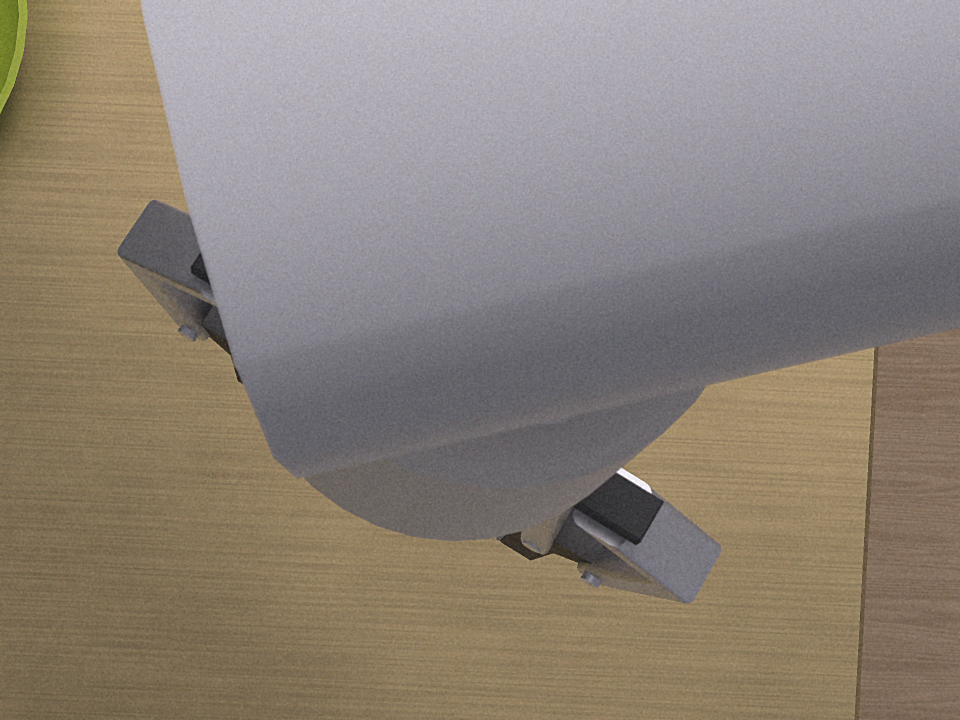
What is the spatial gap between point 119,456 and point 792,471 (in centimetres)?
24.6

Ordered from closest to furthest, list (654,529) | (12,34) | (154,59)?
(154,59) < (654,529) < (12,34)

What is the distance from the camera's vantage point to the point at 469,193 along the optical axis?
0.186m

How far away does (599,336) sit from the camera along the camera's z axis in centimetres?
19.9

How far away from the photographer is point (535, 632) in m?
0.740

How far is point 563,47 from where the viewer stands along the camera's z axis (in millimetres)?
183

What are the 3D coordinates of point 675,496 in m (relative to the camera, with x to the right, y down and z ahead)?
(0.072, 0.050, 0.738)

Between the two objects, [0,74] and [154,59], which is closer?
[154,59]

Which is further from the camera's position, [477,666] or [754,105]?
[477,666]

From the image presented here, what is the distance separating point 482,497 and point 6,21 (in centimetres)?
47.1

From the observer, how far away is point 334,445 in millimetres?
206

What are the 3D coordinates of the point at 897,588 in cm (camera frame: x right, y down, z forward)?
(28.6, 15.7, 138.3)

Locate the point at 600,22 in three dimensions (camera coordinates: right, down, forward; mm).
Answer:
(11, -31, 183)

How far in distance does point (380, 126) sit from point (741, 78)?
3.3 cm

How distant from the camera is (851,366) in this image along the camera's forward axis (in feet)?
2.415

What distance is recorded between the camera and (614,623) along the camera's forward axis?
0.740 m

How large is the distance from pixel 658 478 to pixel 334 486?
42.0 cm

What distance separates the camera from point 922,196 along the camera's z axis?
19.1 centimetres

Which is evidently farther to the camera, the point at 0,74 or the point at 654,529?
the point at 0,74

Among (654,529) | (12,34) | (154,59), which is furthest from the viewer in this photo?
(12,34)

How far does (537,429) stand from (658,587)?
0.458 feet

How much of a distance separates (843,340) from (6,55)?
545 millimetres

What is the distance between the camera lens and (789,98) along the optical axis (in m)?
0.185
